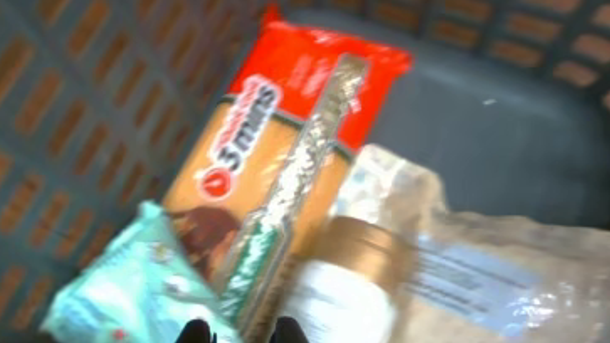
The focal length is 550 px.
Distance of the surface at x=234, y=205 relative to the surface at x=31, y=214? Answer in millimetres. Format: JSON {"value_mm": 107}
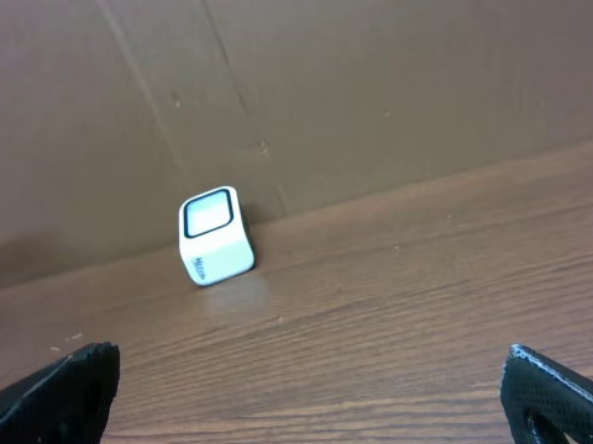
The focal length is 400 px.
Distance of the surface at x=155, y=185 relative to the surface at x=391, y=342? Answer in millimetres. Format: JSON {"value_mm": 498}
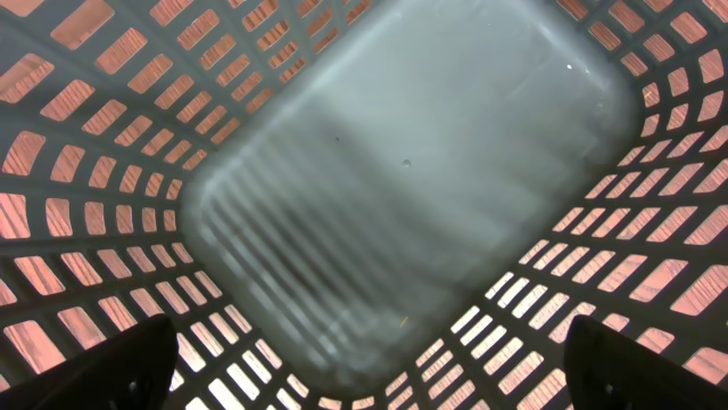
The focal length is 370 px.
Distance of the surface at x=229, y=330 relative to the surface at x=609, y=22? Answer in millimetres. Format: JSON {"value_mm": 360}
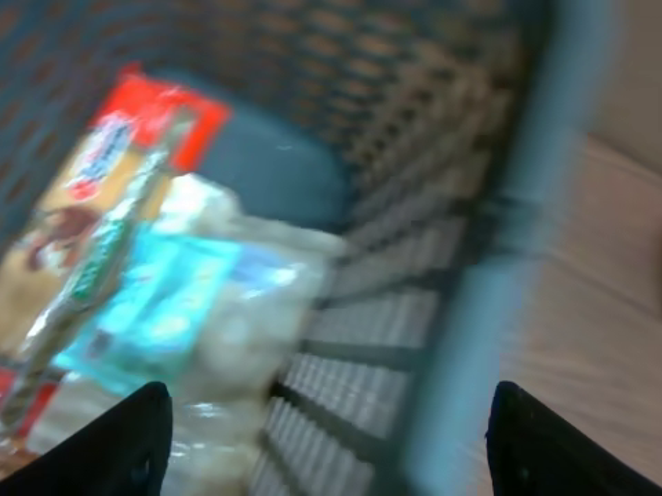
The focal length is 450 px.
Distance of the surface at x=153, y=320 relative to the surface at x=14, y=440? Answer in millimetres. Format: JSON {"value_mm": 120}
